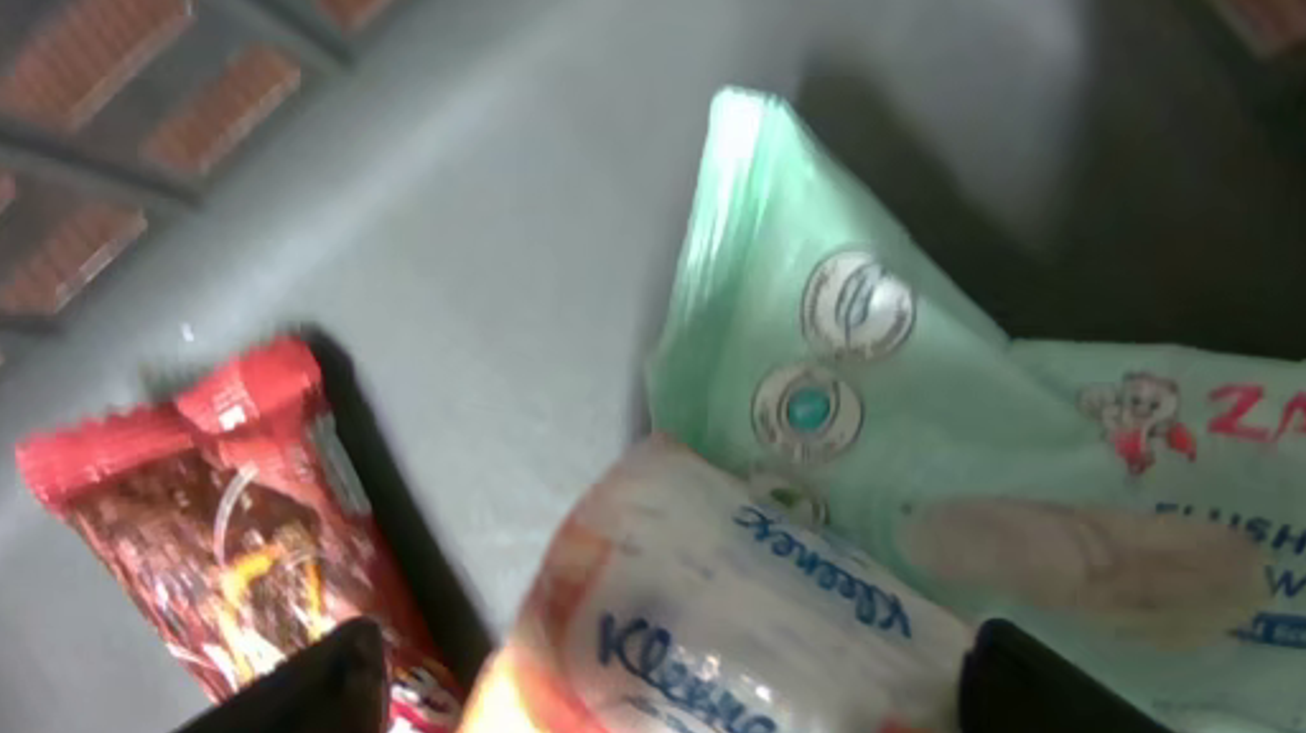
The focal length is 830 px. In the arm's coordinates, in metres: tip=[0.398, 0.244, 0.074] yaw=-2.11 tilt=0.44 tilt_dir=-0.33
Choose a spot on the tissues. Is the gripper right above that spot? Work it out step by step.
Tissues: pixel (706, 652)
Where the gripper would land: (663, 665)
Offset right in the picture ≈ 0.006 m
Offset up in the picture ≈ 0.002 m
Picture right, in the arm's axes = (cos(yaw), sin(yaw)) = (cos(-2.11), sin(-2.11)) = (-0.513, -0.858)
Picture up, in the arm's axes = (-sin(yaw), cos(yaw)) = (0.858, -0.513)
Move = offset right × picture right + offset up × picture up = 0.006 × (-0.513, -0.858) + 0.002 × (0.858, -0.513) = (-0.001, -0.006) m
Goal = tip + move = (0.398, 0.244) + (-0.001, -0.006) = (0.397, 0.238) m
Distance to move = √((-0.001)² + (-0.006)²) = 0.006 m
Lined up (within 0.02 m)? 0.006 < 0.02, so yes
